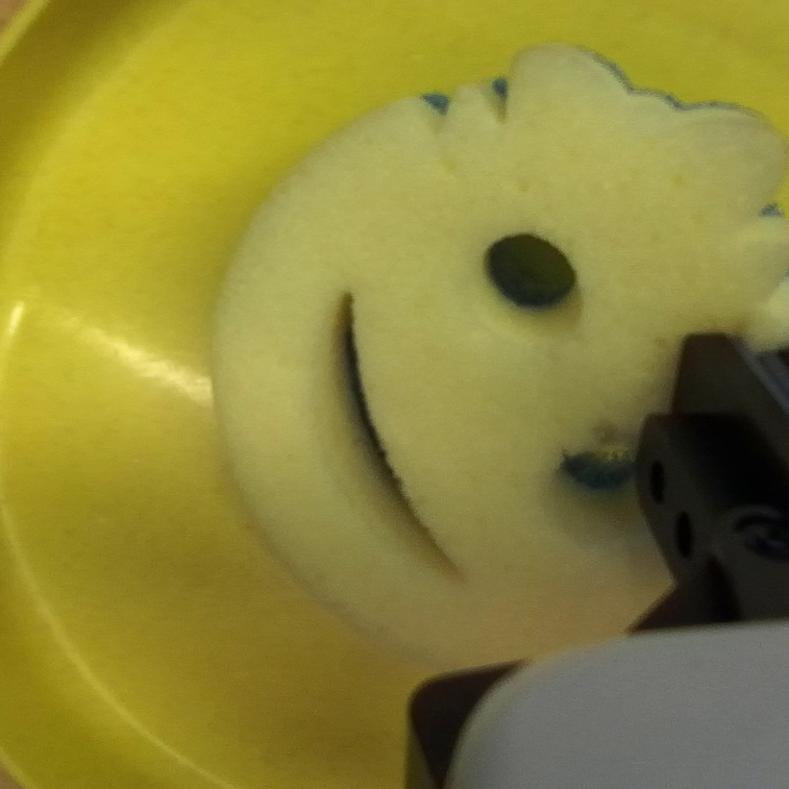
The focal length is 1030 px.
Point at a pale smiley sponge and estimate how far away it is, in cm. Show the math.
Pixel: (528, 228)
Endpoints: (344, 617), (630, 86)
Size in the image = sqrt((630 - 344)**2 + (617 - 86)**2) = 603 px
Physical size ~ 10.1 cm
Distance from the camera = focal length * physical size / size in the image = 1030 * 10.1 / 603 = 17.3 cm
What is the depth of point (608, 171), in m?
0.150
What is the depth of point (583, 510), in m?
0.169
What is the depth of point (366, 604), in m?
0.185
